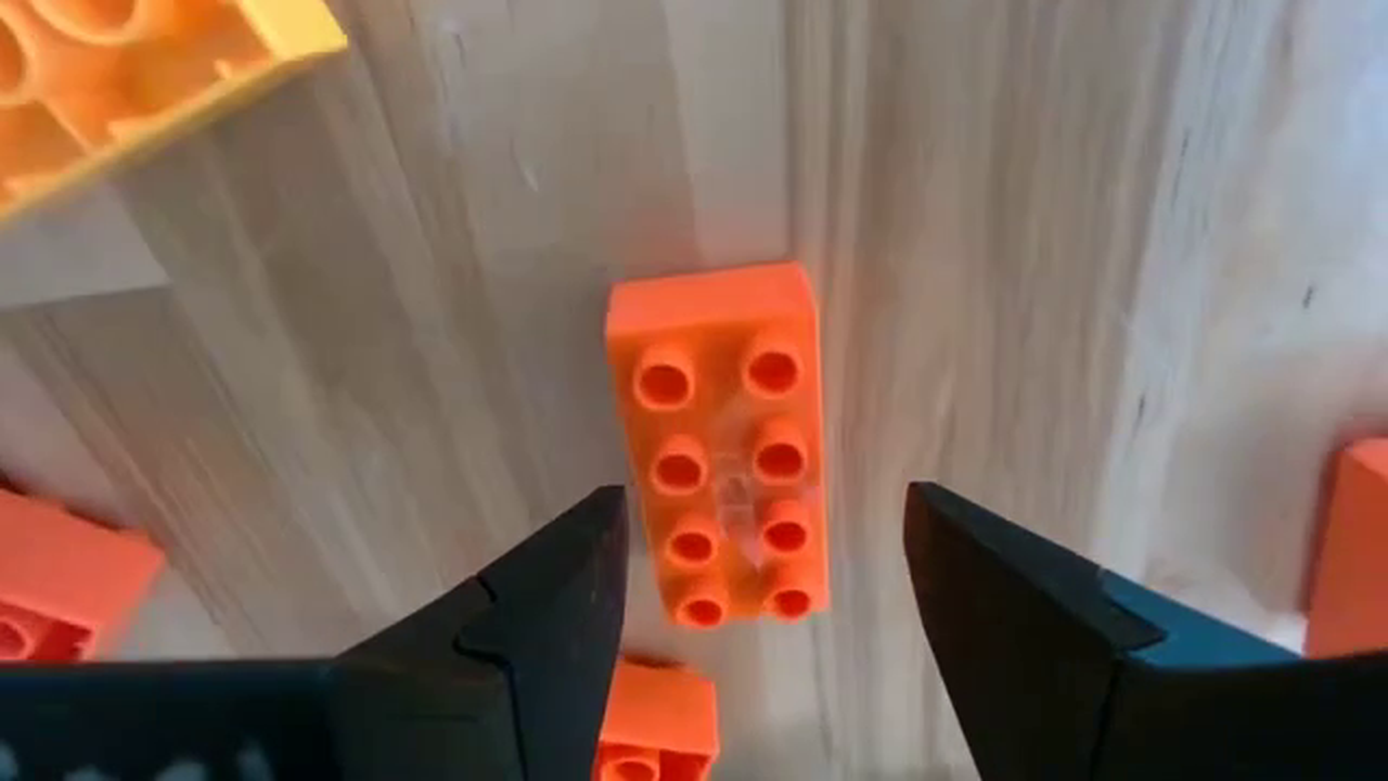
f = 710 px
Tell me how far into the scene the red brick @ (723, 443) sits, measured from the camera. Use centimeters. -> Maybe 11.3 cm.
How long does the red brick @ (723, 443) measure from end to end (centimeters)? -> Probably 6.4 cm.
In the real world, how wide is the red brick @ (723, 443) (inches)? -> roughly 1.2 in
